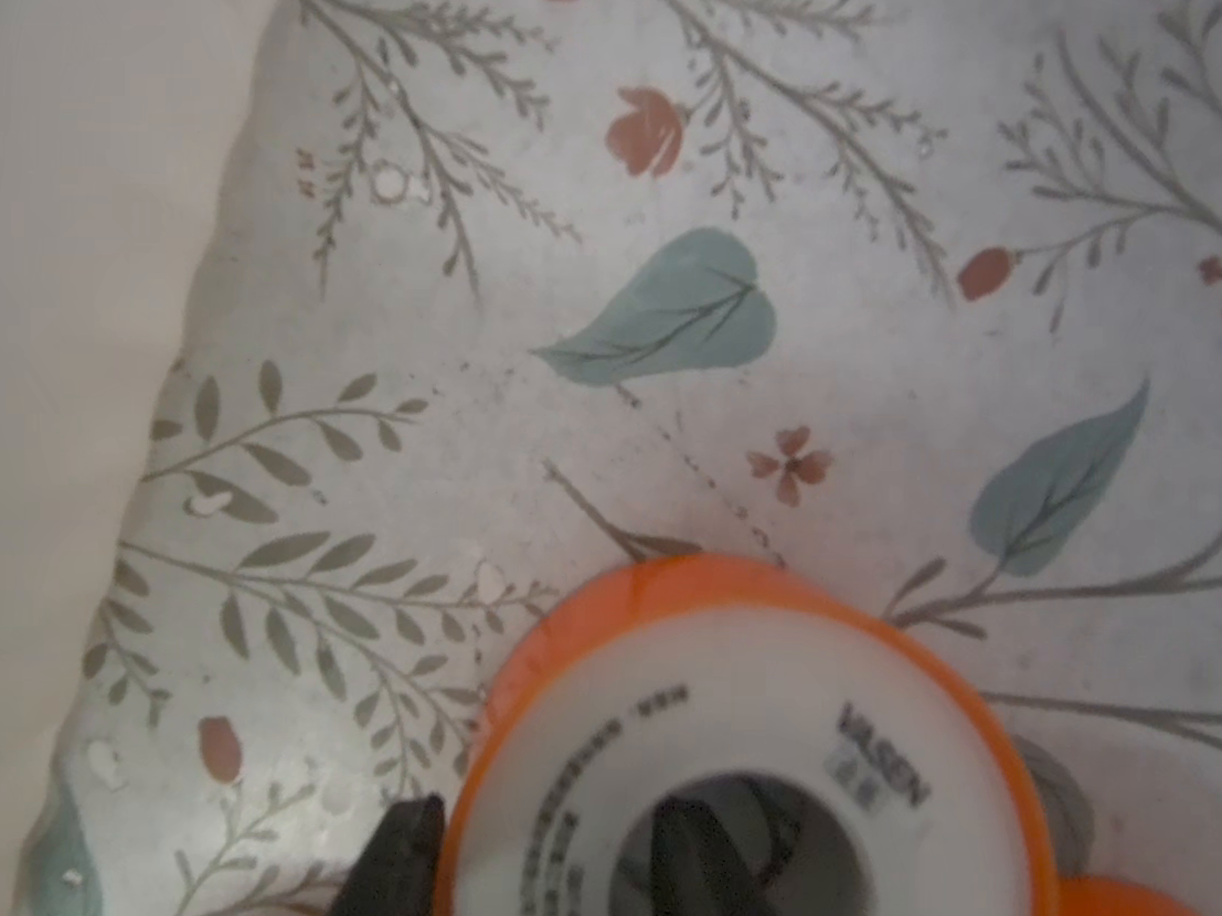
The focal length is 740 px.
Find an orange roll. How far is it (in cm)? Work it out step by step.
Location: (704, 681)
Edges: (449, 828), (1044, 828)
Apparent size = 1044 - 449 = 595 px
Physical size ≈ 6.9 cm
Depth = focal length · physical size / apparent size = 740 · 6.9 / 595 = 8.6 cm
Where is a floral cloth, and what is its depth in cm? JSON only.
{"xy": [947, 194], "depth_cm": 10.8}
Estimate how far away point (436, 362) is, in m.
0.108
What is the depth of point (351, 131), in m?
0.107
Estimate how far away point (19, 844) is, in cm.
10.1
